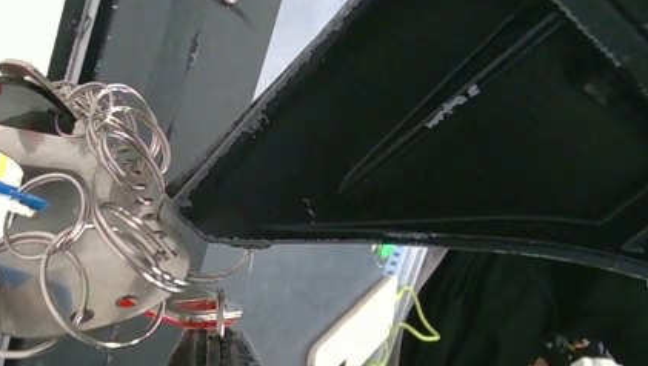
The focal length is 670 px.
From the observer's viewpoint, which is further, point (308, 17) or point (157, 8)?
point (308, 17)

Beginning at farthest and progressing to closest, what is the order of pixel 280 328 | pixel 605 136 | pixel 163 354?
pixel 280 328 → pixel 163 354 → pixel 605 136

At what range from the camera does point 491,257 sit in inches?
41.81

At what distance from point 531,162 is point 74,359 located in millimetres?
299

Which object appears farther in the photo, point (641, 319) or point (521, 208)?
point (641, 319)

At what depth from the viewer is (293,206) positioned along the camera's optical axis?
13.6 cm

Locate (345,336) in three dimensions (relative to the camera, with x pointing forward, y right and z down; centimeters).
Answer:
(66.1, 2.0, 15.2)

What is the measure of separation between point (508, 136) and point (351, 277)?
0.54 metres

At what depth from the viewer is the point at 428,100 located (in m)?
0.12

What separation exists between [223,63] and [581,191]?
0.30 m

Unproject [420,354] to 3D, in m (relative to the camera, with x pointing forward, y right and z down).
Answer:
(1.086, 0.154, 0.278)

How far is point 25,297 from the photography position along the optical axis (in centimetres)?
12.1

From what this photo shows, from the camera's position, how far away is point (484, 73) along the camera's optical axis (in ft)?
0.39

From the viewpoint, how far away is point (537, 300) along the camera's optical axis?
1.06 meters

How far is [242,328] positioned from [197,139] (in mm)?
173

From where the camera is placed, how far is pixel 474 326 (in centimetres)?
105.3

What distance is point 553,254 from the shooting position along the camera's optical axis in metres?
0.13

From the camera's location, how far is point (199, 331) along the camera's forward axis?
13.3 centimetres

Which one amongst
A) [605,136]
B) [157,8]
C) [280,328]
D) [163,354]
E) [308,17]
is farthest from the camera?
[280,328]

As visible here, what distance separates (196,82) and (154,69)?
0.03 meters

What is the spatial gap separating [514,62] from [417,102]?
0.02 m

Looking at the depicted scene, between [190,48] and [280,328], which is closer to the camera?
[190,48]

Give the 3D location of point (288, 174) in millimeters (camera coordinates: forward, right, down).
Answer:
(133, -7, -1)
